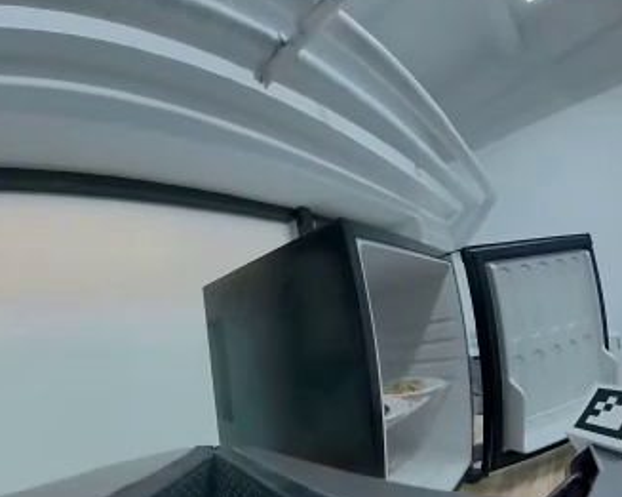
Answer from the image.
Find the distance between the spot at <96, 187> and the camera.
=> 858 mm.
How much further from the camera does the spot at <265, 200> appear to be than the spot at <19, 71>?
=> 933 mm.
Judging by depth only, is the spot at <164, 193> nearer to the viewer than the spot at <465, 288>?
=> No.
Let me know the depth of the spot at <352, 381>.
=> 302 mm.
Does the spot at <259, 320> lie beyond 200 mm of the camera?
=> Yes.
how far away is the spot at <352, 381> from the spot at <265, 200>
=> 1252 mm.
Checking: how far is the spot at <259, 320> from the spot at <96, 187>?
=> 889 mm.
